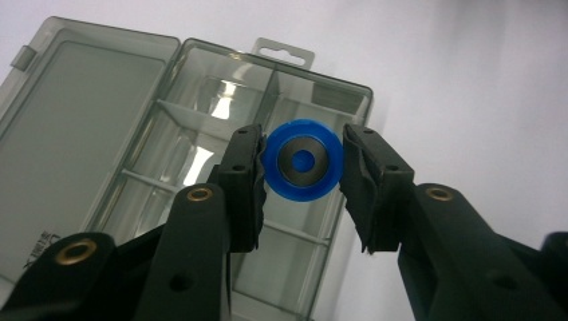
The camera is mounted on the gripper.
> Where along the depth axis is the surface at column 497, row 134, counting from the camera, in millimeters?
214
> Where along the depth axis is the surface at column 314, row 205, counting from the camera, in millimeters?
204
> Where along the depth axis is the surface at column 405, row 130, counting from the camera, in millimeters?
217
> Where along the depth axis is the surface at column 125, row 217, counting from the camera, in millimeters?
205
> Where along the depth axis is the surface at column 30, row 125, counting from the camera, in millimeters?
225
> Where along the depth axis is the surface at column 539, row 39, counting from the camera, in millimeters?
235
